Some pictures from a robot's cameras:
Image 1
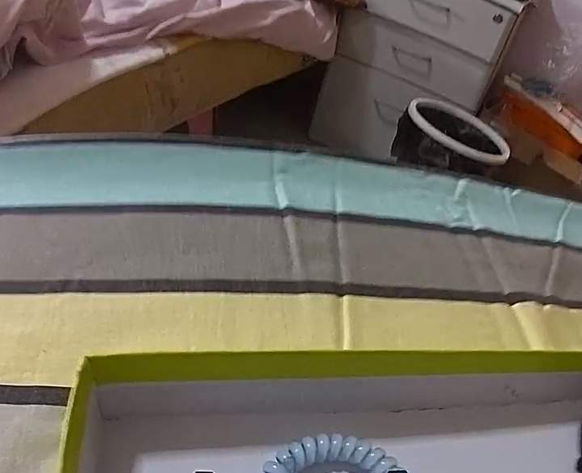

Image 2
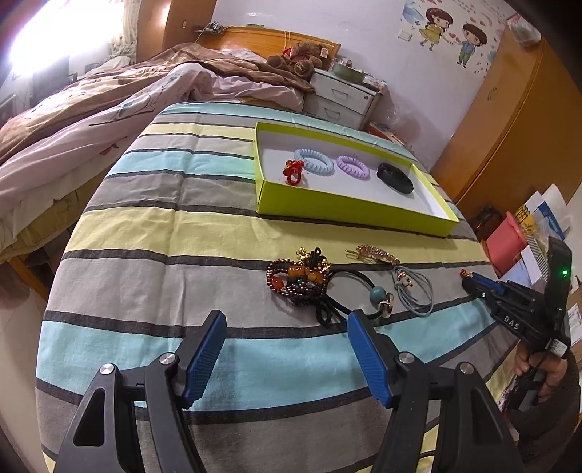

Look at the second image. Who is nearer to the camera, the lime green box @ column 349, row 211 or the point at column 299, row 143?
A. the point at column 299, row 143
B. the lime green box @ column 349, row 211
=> B.
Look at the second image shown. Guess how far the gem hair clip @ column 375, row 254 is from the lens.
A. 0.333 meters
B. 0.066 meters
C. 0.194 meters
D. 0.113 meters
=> C.
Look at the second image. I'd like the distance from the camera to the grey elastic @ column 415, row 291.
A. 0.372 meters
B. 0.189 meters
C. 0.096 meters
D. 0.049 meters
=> B.
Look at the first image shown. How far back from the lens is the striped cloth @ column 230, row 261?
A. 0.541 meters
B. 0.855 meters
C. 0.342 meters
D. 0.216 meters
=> D.
